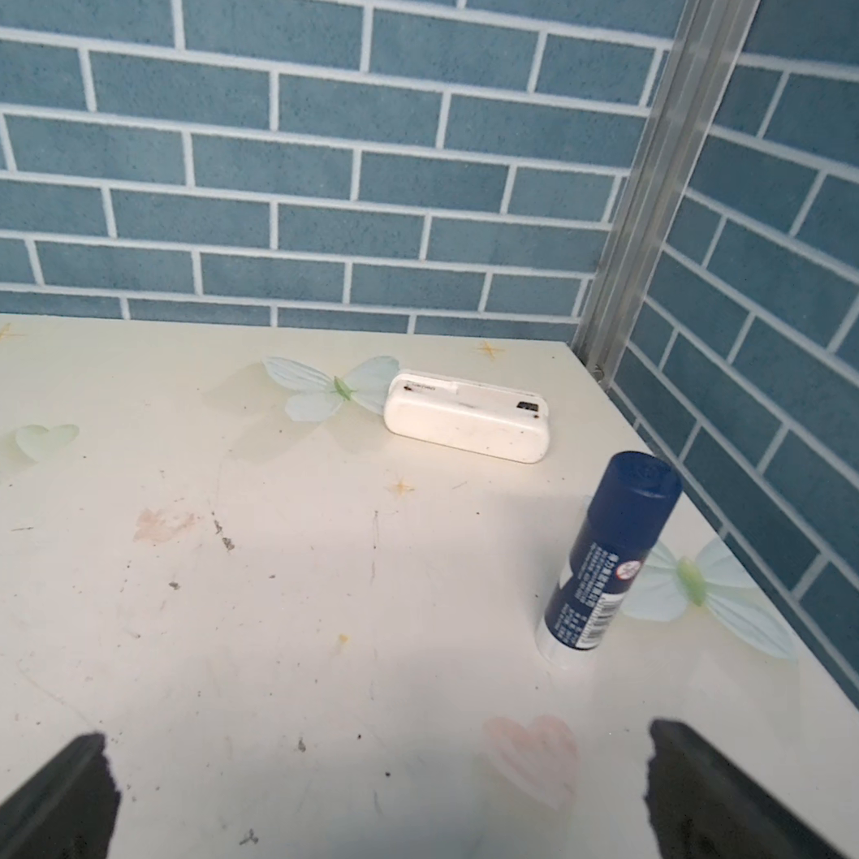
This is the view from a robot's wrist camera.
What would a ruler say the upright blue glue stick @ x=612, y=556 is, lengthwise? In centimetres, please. My estimate is 9.8 cm.
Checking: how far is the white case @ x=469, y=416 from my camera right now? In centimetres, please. Approximately 34.5 cm.
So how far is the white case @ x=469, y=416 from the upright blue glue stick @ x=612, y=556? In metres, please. Estimated: 0.152 m.
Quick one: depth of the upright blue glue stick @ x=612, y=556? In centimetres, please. I'd estimate 20.5 cm.
